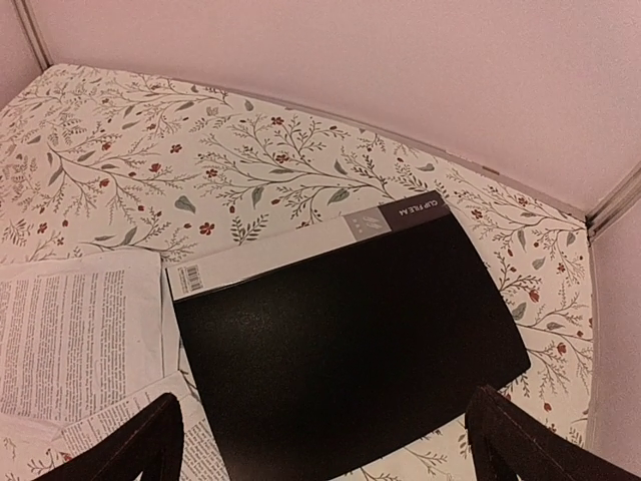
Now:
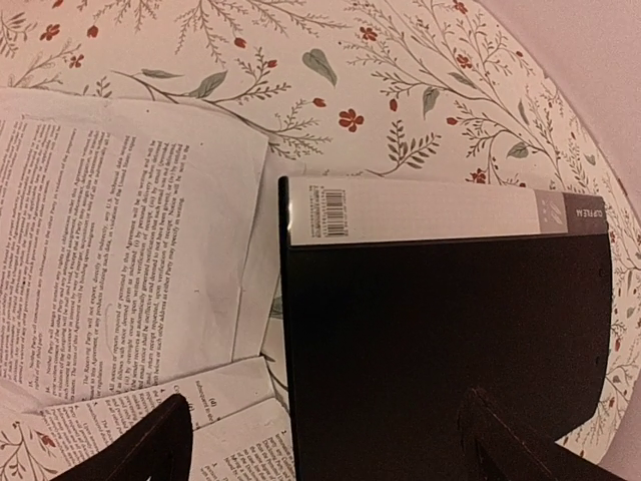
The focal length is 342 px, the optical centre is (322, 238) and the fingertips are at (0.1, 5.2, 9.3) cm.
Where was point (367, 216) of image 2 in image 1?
[213, 273]
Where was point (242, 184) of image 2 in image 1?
[152, 281]
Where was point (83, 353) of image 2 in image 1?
[85, 391]
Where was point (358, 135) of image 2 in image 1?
[212, 235]
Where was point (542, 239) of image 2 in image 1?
[360, 245]
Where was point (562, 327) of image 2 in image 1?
[419, 298]
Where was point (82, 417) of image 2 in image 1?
[85, 429]
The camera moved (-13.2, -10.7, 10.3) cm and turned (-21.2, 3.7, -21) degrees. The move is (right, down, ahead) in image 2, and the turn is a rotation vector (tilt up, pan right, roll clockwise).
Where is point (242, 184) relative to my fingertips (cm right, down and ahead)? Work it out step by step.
Match in image 1: (152, 281)
Lens distortion: too large to triangulate
Depth ≈ 19.0 cm
Right of the camera ≈ -4.6 cm
Down from the camera ≈ -3.0 cm
From the fingertips = (right, down, depth) − fingertips = (-4.6, -3.0, 19.0) − (0.1, 5.2, 9.3) = (-4.7, -8.2, 9.7) cm
If I closed now, would that point be between the fingertips? no
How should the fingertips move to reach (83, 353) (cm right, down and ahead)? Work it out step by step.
Match in image 1: (85, 391)
Lens distortion: large, but it mostly cancels out here
Corrected for the turn = (85, 391) rotated by (21.2, -3.7, 21) degrees = (46, 165)
Shift in y = 165 − 353 = -188 px
Pixels from centre = 165 − 238 = -73 px
Depth = (focal length × move down − pixels from centre × move ahead) ÷ shift = (342 × (-10.7) − (-73) × 10.3) ÷ (-188) = (-3659.4 − (-751.9)) ÷ (-188) = -2907.5 ÷ (-188) = 15.5 cm
Right of the camera ≈ -13.7 cm
Down from the camera ≈ 6.6 cm
From the fingertips = (right, down, depth) − fingertips = (-13.7, 6.6, 15.5) − (0.1, 5.2, 9.3) = (-13.8, 1.4, 6.2) cm
If I closed now, would that point be between the fingertips? no
